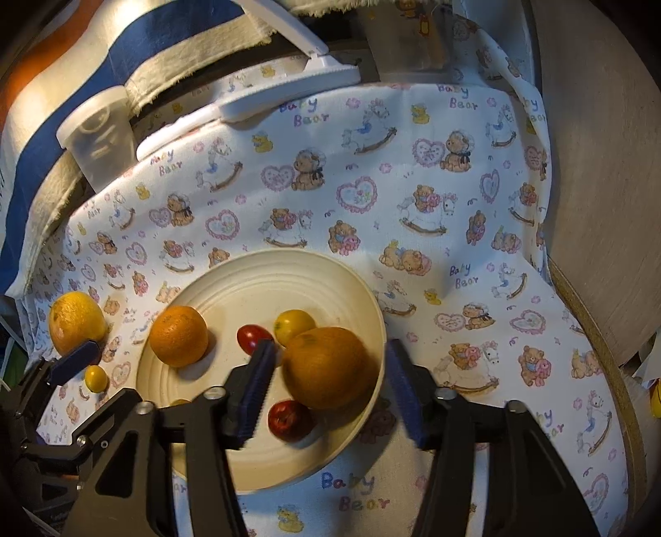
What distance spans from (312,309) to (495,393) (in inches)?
5.79

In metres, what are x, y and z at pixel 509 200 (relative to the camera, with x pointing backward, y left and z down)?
(-0.202, -0.181, -0.080)

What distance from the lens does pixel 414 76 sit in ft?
0.51

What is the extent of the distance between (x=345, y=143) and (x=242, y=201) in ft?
0.34

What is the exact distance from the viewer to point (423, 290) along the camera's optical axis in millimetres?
223

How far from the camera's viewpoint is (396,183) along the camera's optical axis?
20.1 cm

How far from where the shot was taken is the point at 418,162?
0.618 feet

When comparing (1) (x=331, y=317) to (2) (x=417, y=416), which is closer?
(2) (x=417, y=416)

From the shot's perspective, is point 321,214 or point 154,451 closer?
point 154,451

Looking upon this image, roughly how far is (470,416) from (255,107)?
0.21 metres

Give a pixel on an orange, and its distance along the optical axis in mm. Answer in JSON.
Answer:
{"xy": [327, 368], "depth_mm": 103}

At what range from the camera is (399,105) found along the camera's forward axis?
162 mm

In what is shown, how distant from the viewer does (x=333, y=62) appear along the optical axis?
167 millimetres

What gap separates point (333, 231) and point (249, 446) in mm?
191

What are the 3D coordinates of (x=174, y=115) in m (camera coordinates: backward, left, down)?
(-0.233, 0.203, -0.214)

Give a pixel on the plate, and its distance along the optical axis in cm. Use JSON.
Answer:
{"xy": [265, 265], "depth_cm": 22.1}

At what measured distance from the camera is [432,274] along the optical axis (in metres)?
0.22

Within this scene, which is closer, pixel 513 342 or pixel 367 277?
pixel 513 342

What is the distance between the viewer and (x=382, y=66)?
17.0 centimetres
